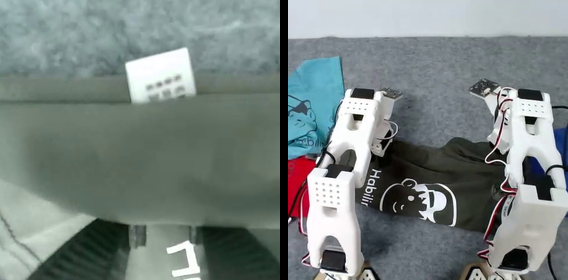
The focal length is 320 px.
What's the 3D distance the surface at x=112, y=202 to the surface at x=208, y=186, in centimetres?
3.3
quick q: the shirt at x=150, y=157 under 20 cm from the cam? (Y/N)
Y
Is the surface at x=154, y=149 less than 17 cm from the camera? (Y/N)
Y
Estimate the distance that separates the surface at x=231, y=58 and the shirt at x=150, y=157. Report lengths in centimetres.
3.8
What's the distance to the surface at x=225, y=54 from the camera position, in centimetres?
9.5
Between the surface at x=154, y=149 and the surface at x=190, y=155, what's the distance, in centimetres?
1.2
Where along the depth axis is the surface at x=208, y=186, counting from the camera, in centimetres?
10.8
